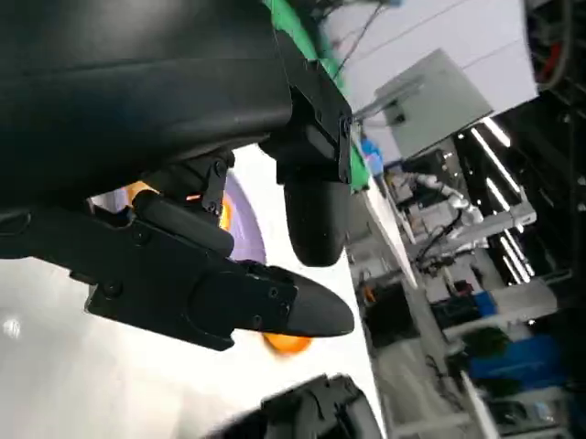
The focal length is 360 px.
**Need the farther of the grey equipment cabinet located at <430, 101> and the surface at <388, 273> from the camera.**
surface at <388, 273>

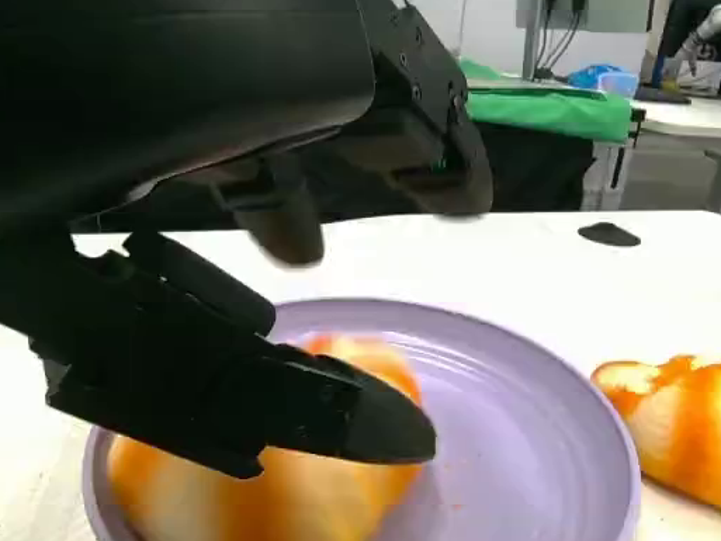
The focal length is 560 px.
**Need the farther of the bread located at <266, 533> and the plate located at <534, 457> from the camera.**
plate

